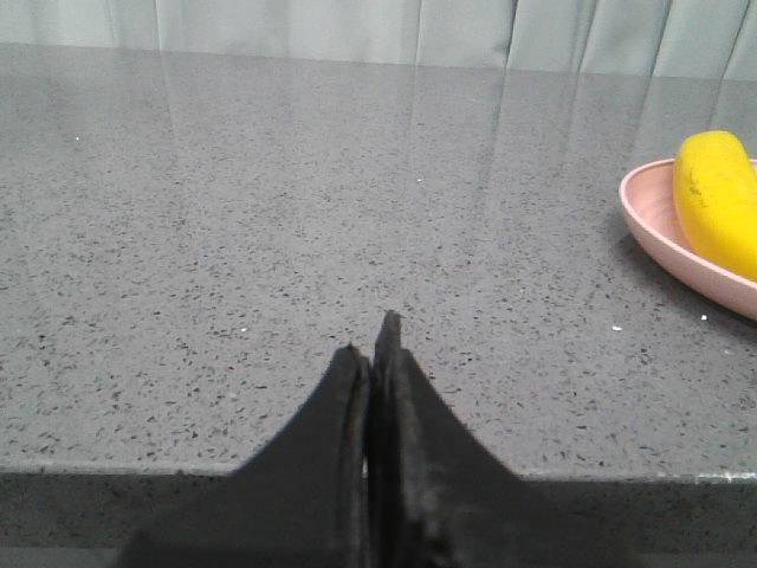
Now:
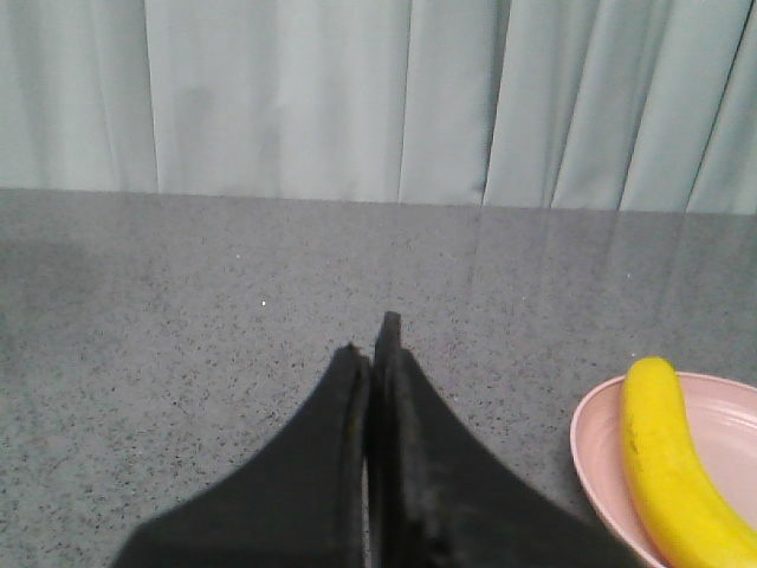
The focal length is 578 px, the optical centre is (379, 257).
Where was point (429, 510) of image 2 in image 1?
on the gripper
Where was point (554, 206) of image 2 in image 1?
[583, 69]
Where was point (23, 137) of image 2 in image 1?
out of view
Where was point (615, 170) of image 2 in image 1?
[650, 31]
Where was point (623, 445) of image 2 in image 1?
[681, 199]
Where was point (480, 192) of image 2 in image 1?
[504, 54]
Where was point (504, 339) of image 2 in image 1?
[536, 153]
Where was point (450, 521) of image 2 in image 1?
on the gripper
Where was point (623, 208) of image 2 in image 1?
[657, 75]
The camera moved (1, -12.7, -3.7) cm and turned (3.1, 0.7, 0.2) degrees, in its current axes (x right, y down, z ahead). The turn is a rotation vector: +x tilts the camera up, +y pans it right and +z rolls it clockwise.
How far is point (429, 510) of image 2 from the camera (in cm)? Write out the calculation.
Match in image 1: it moves with the camera, so can't triangulate
Depth by eye: about 6.5 cm
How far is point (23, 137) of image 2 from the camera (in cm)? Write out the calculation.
Match in image 1: out of view, so can't triangulate
Depth by eye: about 72.2 cm
